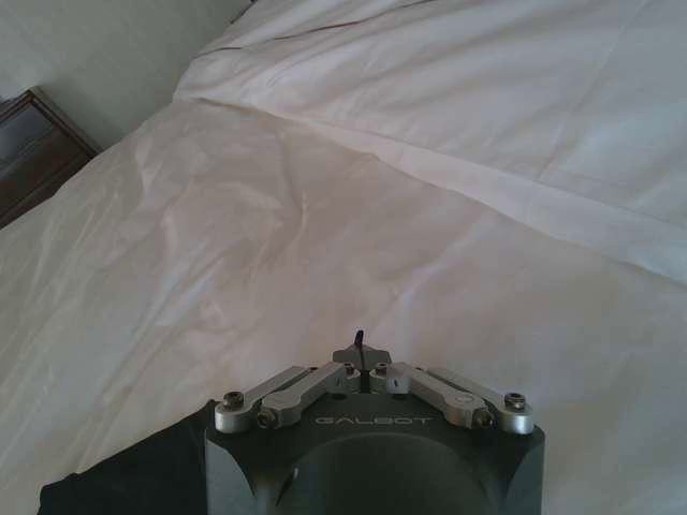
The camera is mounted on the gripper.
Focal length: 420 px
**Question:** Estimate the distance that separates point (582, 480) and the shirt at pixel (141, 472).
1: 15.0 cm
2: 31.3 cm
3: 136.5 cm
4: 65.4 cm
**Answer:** 2: 31.3 cm

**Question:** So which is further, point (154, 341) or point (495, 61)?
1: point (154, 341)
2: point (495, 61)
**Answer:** 1: point (154, 341)

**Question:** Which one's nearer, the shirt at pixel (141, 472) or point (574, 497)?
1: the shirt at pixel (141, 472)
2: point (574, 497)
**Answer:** 2: point (574, 497)

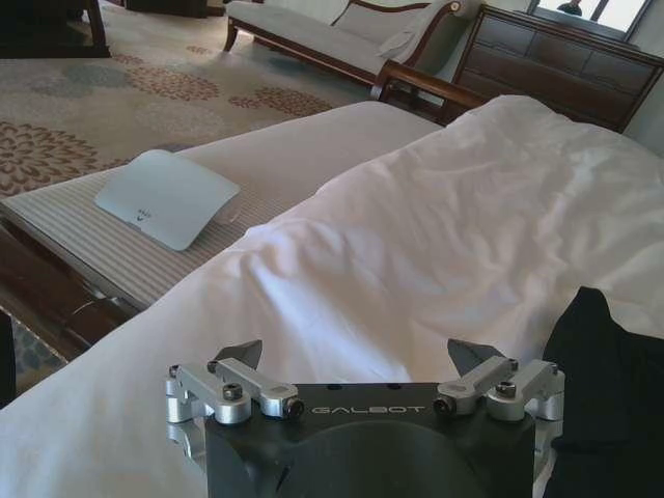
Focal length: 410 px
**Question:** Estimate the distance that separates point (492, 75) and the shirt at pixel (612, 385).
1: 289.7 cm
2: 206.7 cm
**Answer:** 1: 289.7 cm

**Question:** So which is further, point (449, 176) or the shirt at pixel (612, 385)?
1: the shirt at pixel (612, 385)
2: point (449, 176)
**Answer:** 2: point (449, 176)

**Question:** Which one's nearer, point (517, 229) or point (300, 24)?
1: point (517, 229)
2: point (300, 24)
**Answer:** 1: point (517, 229)

